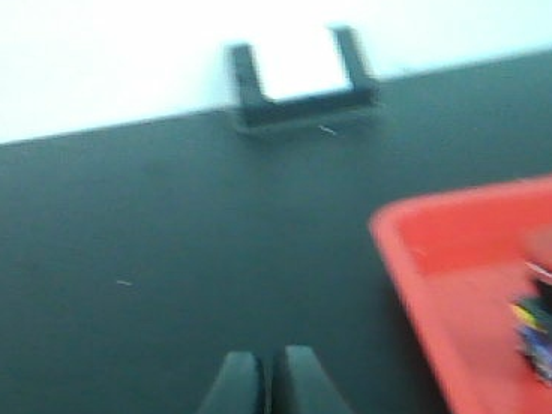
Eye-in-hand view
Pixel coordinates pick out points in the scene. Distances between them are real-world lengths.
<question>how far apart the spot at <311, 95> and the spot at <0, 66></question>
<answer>~34.4 centimeters.</answer>
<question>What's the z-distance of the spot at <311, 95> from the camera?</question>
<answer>~78.0 centimeters.</answer>
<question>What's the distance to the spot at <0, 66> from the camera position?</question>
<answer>~81.8 centimeters.</answer>
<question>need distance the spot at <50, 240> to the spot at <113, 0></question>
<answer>~30.6 centimeters.</answer>
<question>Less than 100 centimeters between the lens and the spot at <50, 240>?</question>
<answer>Yes.</answer>
